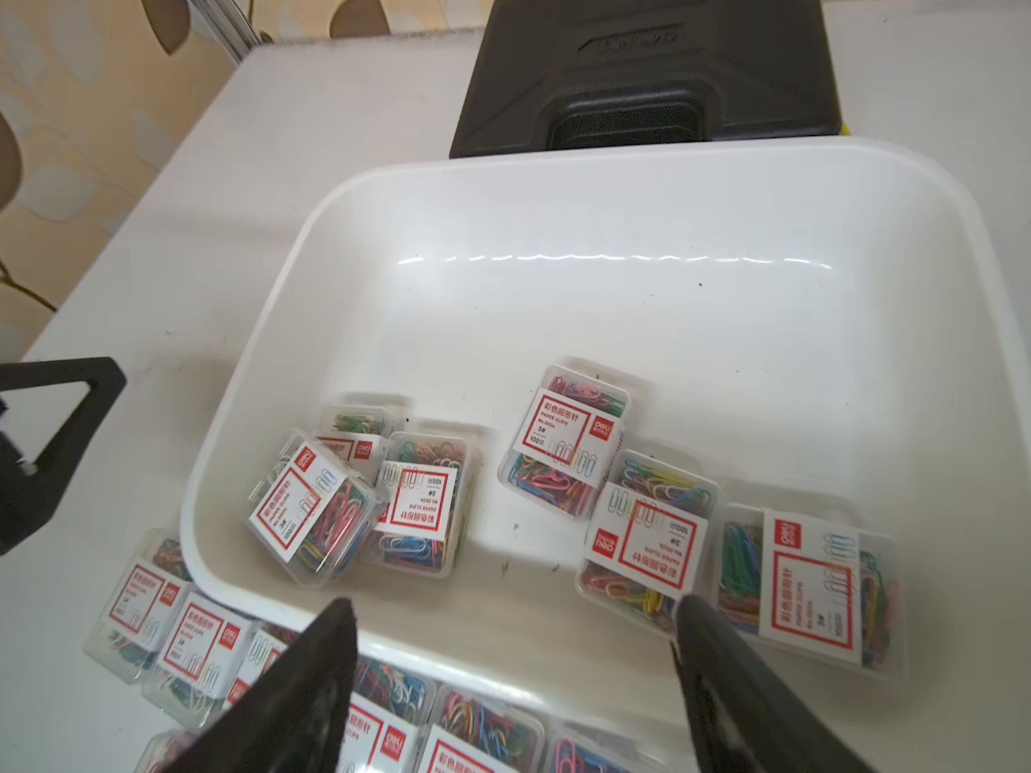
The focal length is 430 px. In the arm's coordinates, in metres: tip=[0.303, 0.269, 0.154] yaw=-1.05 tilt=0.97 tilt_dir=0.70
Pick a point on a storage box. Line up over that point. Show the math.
Storage box: pixel (618, 194)
Going straight down, the gripper lands at: (578, 626)
Gap right in the image: about 0.043 m
Gap up in the image: about 0.211 m
Image right, in the arm's axes = (cos(yaw), sin(yaw)) = (cos(-1.05), sin(-1.05)) = (0.498, -0.867)
Image up, in the arm's axes = (-sin(yaw), cos(yaw)) = (0.867, 0.498)
Move = gap right * image right + gap up * image up = 0.043 * (0.498, -0.867) + 0.211 * (0.867, 0.498) = (0.204, 0.068) m
New position = tip + move = (0.303, 0.269) + (0.204, 0.068) = (0.507, 0.337) m
Distance to move = sqrt(0.204^2 + 0.068^2) = 0.215 m
Lined up before moving (within 0.02 m)? 0.215 >= 0.02, so no
